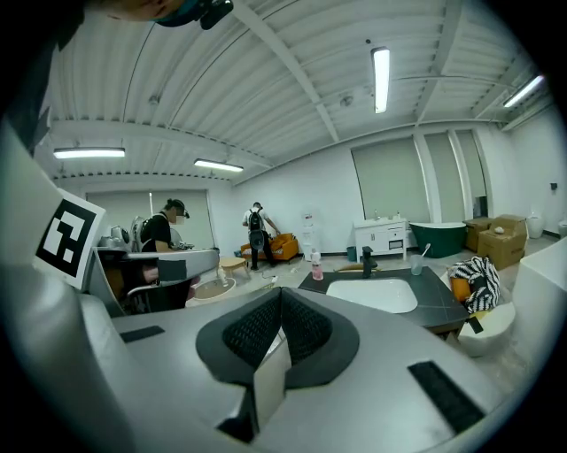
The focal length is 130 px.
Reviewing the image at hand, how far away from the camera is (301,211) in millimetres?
3360

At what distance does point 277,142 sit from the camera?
2.590m

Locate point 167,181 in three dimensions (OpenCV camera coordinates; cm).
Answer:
(-303.9, -108.6, 277.8)

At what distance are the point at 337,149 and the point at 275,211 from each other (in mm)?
2257

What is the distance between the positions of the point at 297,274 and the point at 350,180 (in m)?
2.293

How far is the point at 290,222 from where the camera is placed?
11.787 ft

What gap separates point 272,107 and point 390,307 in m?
2.433

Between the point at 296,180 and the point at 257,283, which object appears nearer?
the point at 257,283

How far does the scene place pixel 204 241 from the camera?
3786 mm

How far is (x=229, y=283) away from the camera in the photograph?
155.7cm

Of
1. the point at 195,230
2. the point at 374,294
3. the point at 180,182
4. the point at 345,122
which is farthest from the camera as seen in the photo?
the point at 195,230

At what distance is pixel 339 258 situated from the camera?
9.244ft

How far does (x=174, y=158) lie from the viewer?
7.092ft

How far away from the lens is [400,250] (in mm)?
1936

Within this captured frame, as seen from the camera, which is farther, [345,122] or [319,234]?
[319,234]

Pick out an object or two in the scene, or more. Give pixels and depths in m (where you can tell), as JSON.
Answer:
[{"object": "pink bottle", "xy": [315, 264], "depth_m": 0.780}, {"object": "basin", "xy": [372, 295], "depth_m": 0.546}, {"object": "cup", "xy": [417, 262]}]

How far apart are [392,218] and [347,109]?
7.193 ft

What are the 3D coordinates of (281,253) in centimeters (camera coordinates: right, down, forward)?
(-5.2, 71.6, 307.7)
